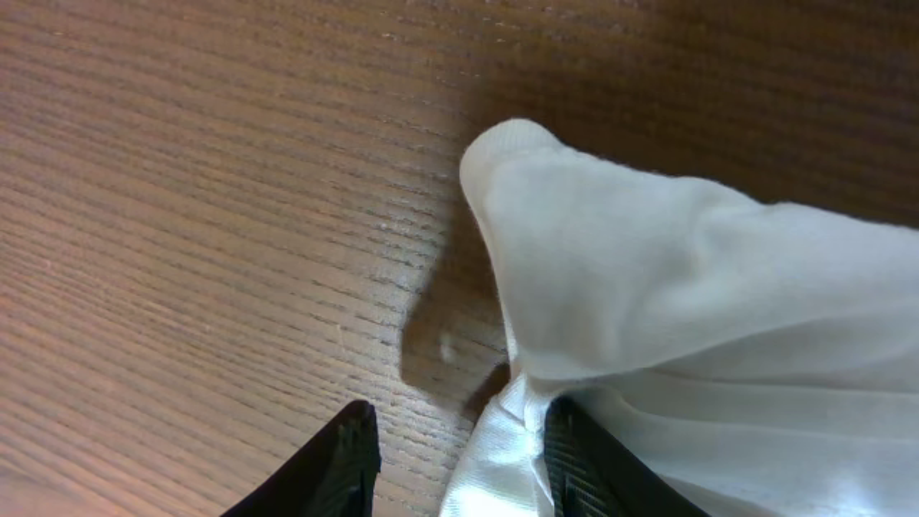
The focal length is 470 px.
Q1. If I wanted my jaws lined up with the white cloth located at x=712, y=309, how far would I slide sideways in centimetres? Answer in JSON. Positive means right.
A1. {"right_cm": 4.5}

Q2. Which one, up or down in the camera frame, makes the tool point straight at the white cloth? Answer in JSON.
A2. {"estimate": "up"}

